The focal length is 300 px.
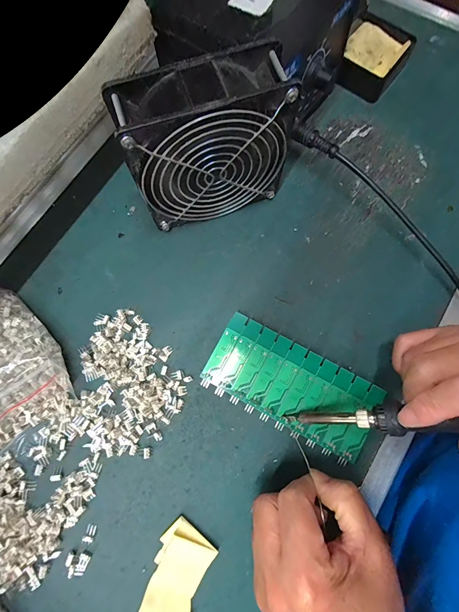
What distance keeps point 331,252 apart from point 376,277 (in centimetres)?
4.6

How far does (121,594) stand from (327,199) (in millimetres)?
369

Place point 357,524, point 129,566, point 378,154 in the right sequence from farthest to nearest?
point 378,154 → point 129,566 → point 357,524

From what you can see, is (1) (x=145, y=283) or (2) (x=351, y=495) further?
(1) (x=145, y=283)

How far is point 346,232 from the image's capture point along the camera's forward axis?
0.291m

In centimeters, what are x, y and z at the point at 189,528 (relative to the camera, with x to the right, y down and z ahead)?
(-3.0, 16.7, 22.7)

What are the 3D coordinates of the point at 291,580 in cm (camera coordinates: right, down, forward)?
(3.4, 15.0, 16.5)

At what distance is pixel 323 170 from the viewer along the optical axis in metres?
0.303

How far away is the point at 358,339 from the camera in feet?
0.870

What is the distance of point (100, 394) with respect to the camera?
249 mm

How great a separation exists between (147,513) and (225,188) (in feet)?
0.878

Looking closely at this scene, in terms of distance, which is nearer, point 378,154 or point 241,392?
point 241,392

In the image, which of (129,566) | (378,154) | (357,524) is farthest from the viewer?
(378,154)

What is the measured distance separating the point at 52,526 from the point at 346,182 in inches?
15.30

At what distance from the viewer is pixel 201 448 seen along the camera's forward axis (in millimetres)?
246

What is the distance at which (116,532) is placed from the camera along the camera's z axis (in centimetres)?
23.2

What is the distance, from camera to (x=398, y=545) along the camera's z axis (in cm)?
26.9

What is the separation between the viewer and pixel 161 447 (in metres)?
0.245

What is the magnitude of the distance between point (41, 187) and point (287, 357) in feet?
0.961

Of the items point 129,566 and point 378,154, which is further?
point 378,154

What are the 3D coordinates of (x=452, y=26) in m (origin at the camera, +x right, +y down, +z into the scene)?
(0.253, -0.318, 0.343)

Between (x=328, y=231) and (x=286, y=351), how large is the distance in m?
0.126

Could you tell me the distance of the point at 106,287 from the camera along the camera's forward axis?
0.909 ft
